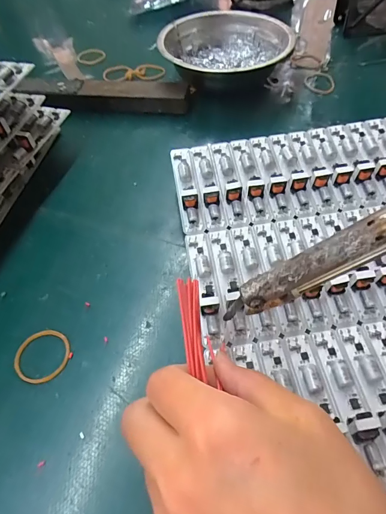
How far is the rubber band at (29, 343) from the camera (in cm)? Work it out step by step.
Edges: (14, 357), (71, 357)
True size ≈ 3.2 cm
Apparent size = 71 − 14 = 57 px
Focal length ≈ 350 px
Distance = focal length × true size / apparent size = 350 × 3.2 / 57 = 19.6 cm
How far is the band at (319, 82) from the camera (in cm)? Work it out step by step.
Edges: (303, 83), (334, 83)
True size ≈ 3.1 cm
Apparent size = 334 − 303 = 31 px
Distance = focal length × true size / apparent size = 350 × 3.1 / 31 = 35.0 cm
